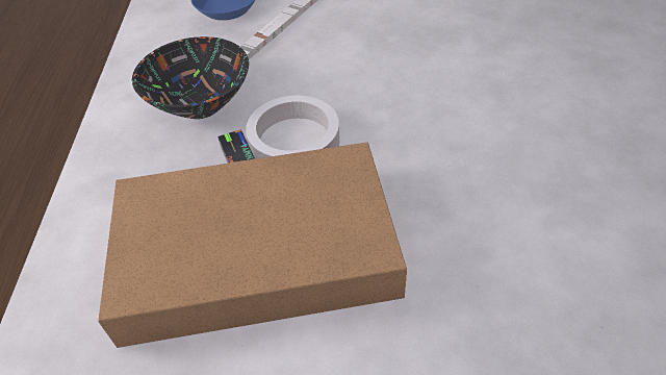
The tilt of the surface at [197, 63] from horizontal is 51°.
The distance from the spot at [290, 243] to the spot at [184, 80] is 298mm.
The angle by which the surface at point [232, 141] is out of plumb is 90°.
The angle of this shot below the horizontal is 48°.
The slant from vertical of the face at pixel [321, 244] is 90°.
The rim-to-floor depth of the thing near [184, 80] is 44mm.
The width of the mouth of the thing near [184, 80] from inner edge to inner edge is 119mm.
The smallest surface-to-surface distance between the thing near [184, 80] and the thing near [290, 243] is 82mm.
